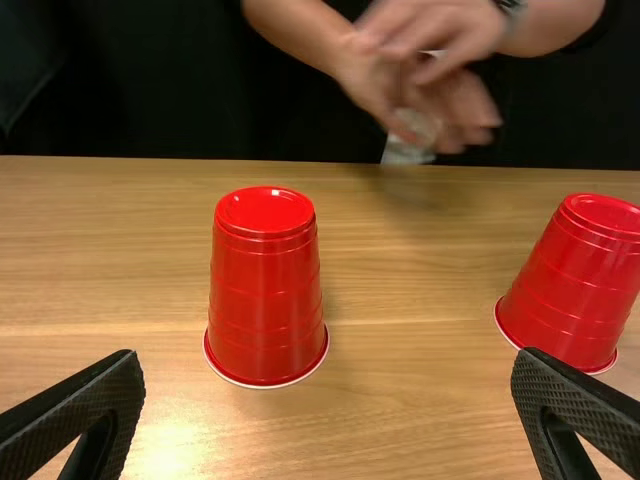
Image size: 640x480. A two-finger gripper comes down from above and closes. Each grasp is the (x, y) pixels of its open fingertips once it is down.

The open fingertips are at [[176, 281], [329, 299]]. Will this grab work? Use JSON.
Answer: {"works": false, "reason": "slips"}

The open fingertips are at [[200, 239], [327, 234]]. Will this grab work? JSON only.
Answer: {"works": true}

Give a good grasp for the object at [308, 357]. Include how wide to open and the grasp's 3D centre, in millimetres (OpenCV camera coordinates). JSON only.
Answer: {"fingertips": [[194, 258], [333, 257]], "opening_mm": 88, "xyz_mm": [-37, 12, 250]}

